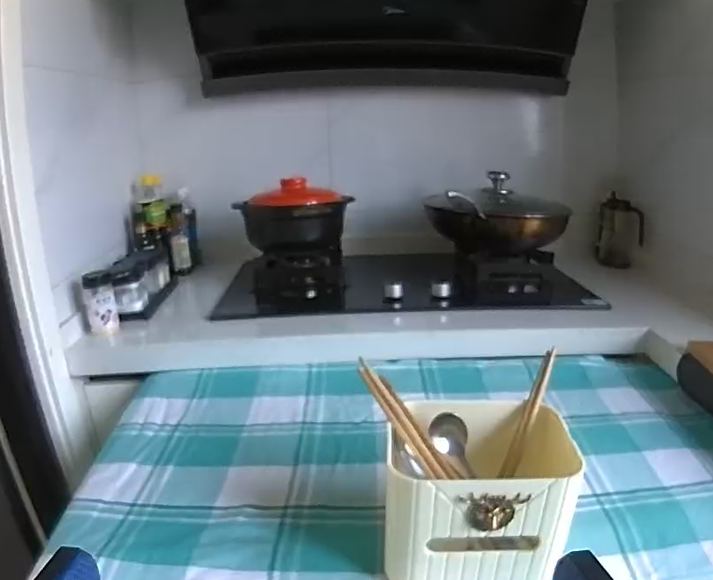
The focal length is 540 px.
[request] Point (163, 189) is how far from the camera, in mm?
[reply] Looking through the camera, point (163, 189) is about 1331 mm away.
[request] Please tell me the depth of point (185, 399) as seen from the camera. Measure in mm.
[reply] From the lens, point (185, 399) is about 771 mm away.
[request] is the camera less than 600 mm away from point (258, 17)
Answer yes or no.
[reply] No.
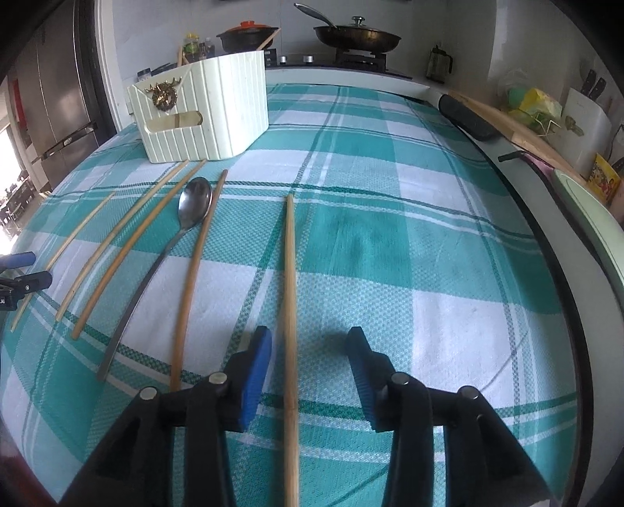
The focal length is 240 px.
[request] Point (114, 172) is how far from the camera, in mm?
[reply] Looking through the camera, point (114, 172) is about 264 mm away.
[request] Please tell me the depth of point (409, 238) as seen from the camera. Measure in mm.
[reply] From the lens, point (409, 238) is about 169 mm away.
[request] is the camera less than 260 mm away from point (139, 371)
Answer yes or no.
[reply] Yes.
